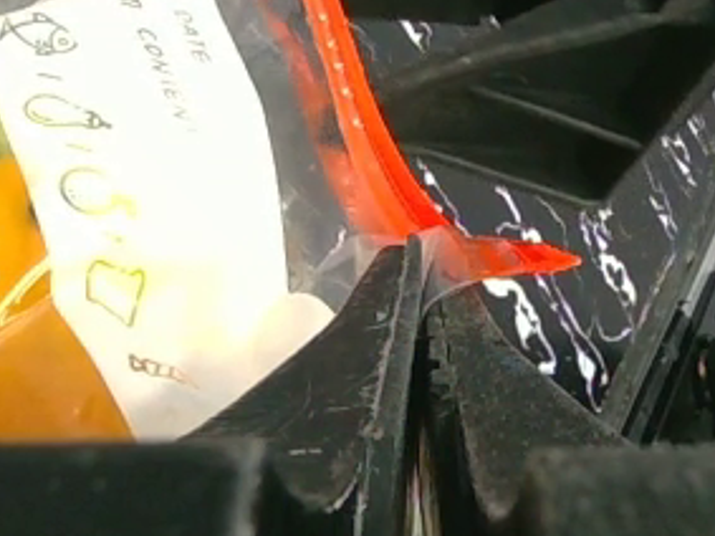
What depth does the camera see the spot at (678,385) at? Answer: 62.3 cm.
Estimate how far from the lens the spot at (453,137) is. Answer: 23.5 cm.
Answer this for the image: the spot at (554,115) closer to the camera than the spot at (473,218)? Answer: Yes.
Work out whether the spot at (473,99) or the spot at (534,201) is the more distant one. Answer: The spot at (534,201).
